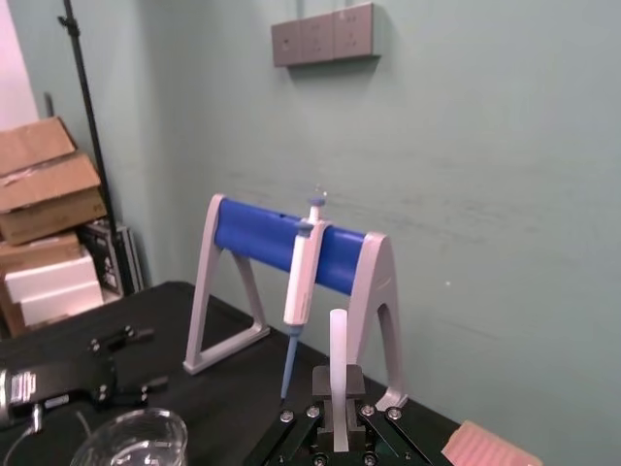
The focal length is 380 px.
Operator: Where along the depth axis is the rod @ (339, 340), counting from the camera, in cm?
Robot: About 15.6 cm
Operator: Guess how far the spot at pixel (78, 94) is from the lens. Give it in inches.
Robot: About 67.3 in
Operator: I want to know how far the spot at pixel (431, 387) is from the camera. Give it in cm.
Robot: About 85.7 cm
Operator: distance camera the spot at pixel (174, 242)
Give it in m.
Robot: About 1.452 m
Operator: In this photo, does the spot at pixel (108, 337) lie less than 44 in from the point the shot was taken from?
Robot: Yes
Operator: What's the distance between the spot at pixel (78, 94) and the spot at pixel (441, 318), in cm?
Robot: About 181.3 cm
